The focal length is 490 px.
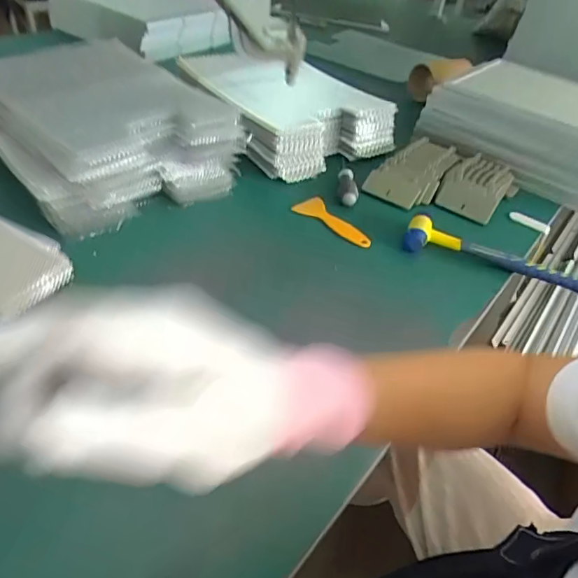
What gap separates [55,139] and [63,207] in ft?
0.259

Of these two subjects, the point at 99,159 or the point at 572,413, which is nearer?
the point at 572,413

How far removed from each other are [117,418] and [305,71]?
0.848m

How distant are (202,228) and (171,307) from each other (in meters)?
0.559

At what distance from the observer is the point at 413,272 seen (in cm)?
71.4

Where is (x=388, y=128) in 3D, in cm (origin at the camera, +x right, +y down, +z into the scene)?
(17.5, -28.1, 85.6)

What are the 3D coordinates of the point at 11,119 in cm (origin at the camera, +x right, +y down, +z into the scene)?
(-35.1, -21.5, 61.8)

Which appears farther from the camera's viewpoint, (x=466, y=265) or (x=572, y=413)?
(x=466, y=265)

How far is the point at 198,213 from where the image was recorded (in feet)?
2.318

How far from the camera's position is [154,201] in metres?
0.670

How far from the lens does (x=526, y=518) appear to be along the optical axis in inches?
21.15

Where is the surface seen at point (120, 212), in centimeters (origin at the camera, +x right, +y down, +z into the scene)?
(-21.8, -9.9, 62.9)

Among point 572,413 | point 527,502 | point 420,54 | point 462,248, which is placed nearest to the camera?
point 572,413

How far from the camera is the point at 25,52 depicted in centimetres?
78.6

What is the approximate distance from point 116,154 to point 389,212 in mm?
389

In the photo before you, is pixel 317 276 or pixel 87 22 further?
pixel 87 22

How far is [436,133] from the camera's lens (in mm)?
864

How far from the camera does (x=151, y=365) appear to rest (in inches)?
6.46

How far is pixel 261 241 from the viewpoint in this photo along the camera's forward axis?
0.750m

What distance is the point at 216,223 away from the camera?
2.394ft

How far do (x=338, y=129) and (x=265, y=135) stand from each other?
0.167 meters

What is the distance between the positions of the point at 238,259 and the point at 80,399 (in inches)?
24.34

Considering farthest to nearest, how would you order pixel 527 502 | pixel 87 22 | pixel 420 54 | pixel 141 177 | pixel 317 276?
pixel 420 54 > pixel 87 22 > pixel 317 276 > pixel 141 177 > pixel 527 502
